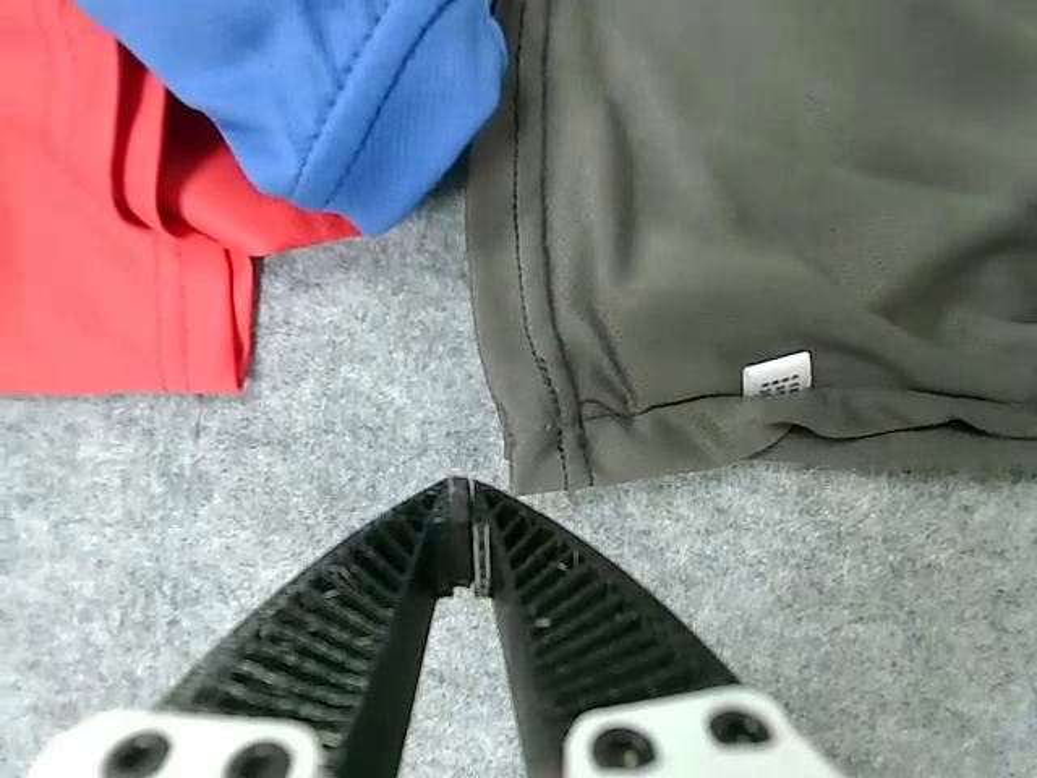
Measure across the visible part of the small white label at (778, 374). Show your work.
Real size ≈ 1.8 cm
Opposite edges: (740, 381), (812, 369)
Apparent size = √((812 - 740)² + (381 - 369)²) = 73 px
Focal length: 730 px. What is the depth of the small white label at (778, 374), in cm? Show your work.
Depth = focal length × real size / apparent size = 730 × 1.8 / 73 = 18.0 cm
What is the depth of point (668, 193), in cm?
18.3
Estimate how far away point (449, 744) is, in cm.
20.8
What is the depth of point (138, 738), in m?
0.07
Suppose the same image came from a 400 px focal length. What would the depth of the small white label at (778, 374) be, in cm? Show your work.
Depth = focal length × real size / apparent size = 400 × 1.8 / 73 = 9.9 cm
